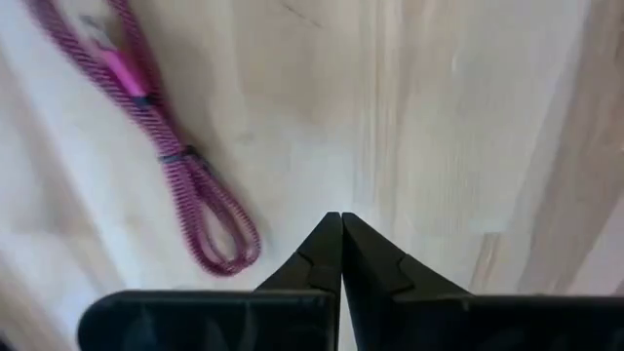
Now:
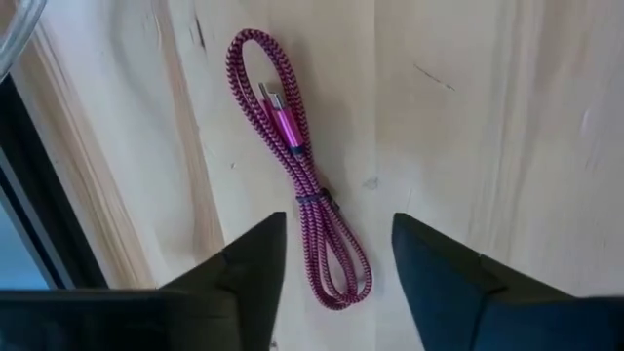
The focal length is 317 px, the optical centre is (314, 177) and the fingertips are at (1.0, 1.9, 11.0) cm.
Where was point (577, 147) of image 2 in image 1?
[449, 93]
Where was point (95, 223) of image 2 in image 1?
out of view
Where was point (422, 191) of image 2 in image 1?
[300, 145]
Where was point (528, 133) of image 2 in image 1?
[402, 79]
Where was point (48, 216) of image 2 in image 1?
out of view
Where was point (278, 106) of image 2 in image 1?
[109, 46]
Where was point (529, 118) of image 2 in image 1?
[401, 63]
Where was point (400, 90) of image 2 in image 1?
[261, 28]
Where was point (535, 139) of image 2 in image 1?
[409, 87]
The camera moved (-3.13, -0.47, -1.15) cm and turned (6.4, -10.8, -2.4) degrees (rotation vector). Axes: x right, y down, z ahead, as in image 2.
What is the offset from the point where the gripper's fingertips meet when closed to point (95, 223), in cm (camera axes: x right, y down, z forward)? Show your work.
Same point in image 1: out of view, so can't triangulate
Depth by eye ≈ 18.6 cm
Right of the camera ≈ -13.0 cm
Down from the camera ≈ 2.7 cm
Offset = (right, down, depth) - fingertips = (-13.0, 2.7, 18.6) - (1.0, 1.9, 11.0) = (-14.0, 0.8, 7.6) cm
If I closed now, would that point be between the fingertips? no
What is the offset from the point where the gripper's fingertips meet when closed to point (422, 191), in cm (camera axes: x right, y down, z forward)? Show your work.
Same point in image 1: (300, 145)
Lens distortion: small
With the camera's turn undone = (300, 145) rotated by (-6.4, 10.8, 2.4) degrees = (361, 181)
Parallax in x = 361 - 422 = -61 px
Pixels from centre = 361 - 314 = 47 px
Depth = (focal length · move right - pixels from centre · move ahead) / parallax = (317 · (-3.13) - 47 · (-1.15)) / (-61) = (-992.21 - (-54.05)) / (-61) = -938.16 / (-61) = 15.4 cm
Right of the camera = (x - centre x) · depth / focal length = (422 - 314) · 15.4 / 317 = 5.2 cm
Down from the camera = (y - centre y) · depth / focal length = (191 - 177) · 15.4 / 317 = 0.7 cm
Offset = (right, down, depth) - fingertips = (5.2, 0.7, 15.4) - (1.0, 1.9, 11.0) = (4.2, -1.2, 4.4) cm
If I closed now, would that point be between the fingertips? no
